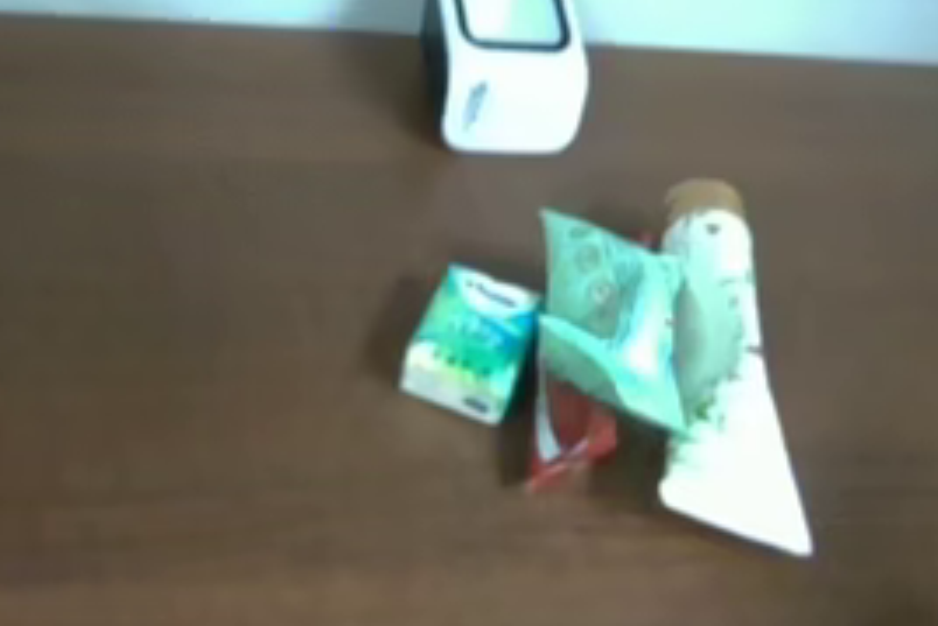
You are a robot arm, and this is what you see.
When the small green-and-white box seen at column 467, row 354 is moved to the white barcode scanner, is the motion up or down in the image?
up
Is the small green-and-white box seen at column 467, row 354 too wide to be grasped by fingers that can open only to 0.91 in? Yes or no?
Yes.
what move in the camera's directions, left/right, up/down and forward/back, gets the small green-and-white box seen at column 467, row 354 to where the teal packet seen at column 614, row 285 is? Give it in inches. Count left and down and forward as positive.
[-2.8, -1.3, 0.4]
